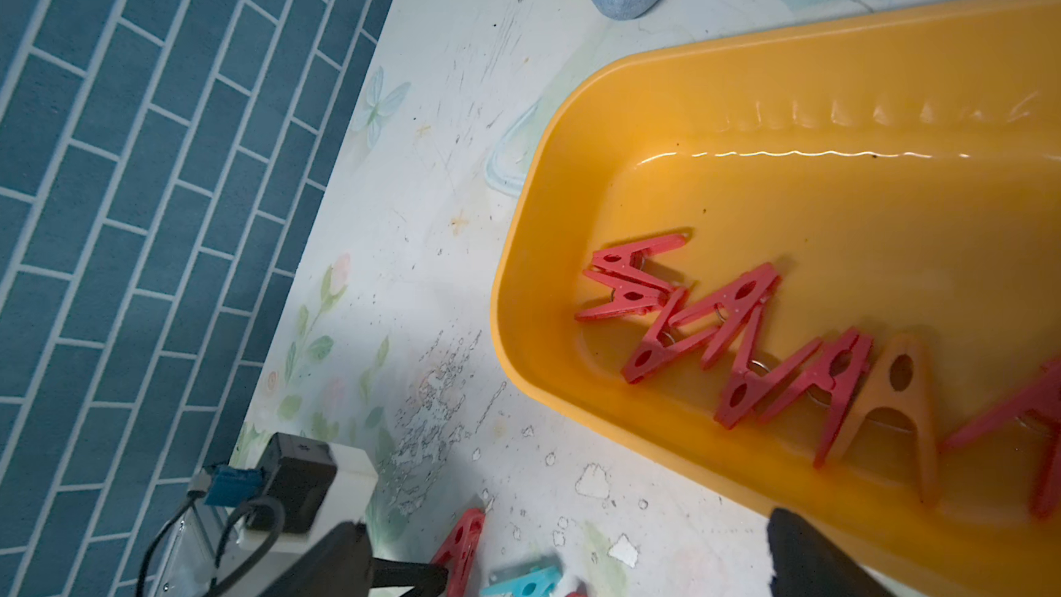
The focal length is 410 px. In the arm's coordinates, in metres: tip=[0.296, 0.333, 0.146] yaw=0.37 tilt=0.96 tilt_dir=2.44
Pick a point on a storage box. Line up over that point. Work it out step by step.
Storage box: pixel (855, 107)
Spot straight below the gripper: (718, 493)
Error right in the picture ≈ 0.085 m
Error up in the picture ≈ 0.150 m
Picture right, in the arm's axes = (cos(yaw), sin(yaw)) = (cos(0.37), sin(0.37)) = (0.932, 0.362)
Picture up, in the arm's axes = (-sin(yaw), cos(yaw)) = (-0.362, 0.932)
Move = error right · picture right + error up · picture up = 0.085 · (0.932, 0.362) + 0.150 · (-0.362, 0.932) = (0.025, 0.171) m
New position = tip + move = (0.296, 0.333) + (0.025, 0.171) = (0.321, 0.504) m
Length of the move = √(0.025² + 0.171²) = 0.173 m
Lined up before the move (within 0.02 m)? 0.173 ≥ 0.02, so no
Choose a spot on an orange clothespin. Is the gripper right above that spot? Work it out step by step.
Orange clothespin: pixel (922, 426)
Spot straight below the gripper: (718, 493)
Error right in the picture ≈ 0.082 m
Error up in the picture ≈ 0.027 m
Picture right, in the arm's axes = (cos(yaw), sin(yaw)) = (cos(0.37), sin(0.37)) = (0.932, 0.362)
Picture up, in the arm's axes = (-sin(yaw), cos(yaw)) = (-0.362, 0.932)
Move = error right · picture right + error up · picture up = 0.082 · (0.932, 0.362) + 0.027 · (-0.362, 0.932) = (0.067, 0.055) m
New position = tip + move = (0.296, 0.333) + (0.067, 0.055) = (0.363, 0.388) m
Length of the move = √(0.067² + 0.055²) = 0.087 m
Lined up (within 0.02 m)? 0.087 ≥ 0.02, so no
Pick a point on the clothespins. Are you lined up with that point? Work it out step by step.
Clothespins: pixel (727, 331)
Spot straight below the gripper: (718, 493)
Error right in the picture ≈ 0.017 m
Error up in the picture ≈ 0.071 m
Picture right, in the arm's axes = (cos(yaw), sin(yaw)) = (cos(0.37), sin(0.37)) = (0.932, 0.362)
Picture up, in the arm's axes = (-sin(yaw), cos(yaw)) = (-0.362, 0.932)
Move = error right · picture right + error up · picture up = 0.017 · (0.932, 0.362) + 0.071 · (-0.362, 0.932) = (-0.010, 0.072) m
New position = tip + move = (0.296, 0.333) + (-0.010, 0.072) = (0.286, 0.405) m
Length of the move = √((-0.010)² + 0.072²) = 0.073 m
Lined up (within 0.02 m)? 0.073 ≥ 0.02, so no
